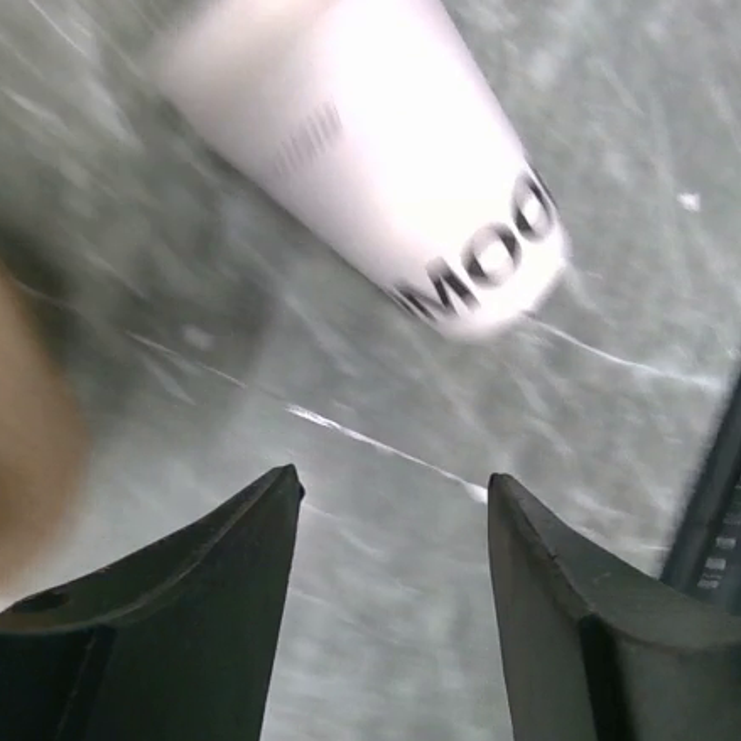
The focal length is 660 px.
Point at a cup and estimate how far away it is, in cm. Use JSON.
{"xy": [355, 108], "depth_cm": 17.2}
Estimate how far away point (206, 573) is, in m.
0.089
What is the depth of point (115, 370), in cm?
22.6
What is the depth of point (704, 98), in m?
0.322
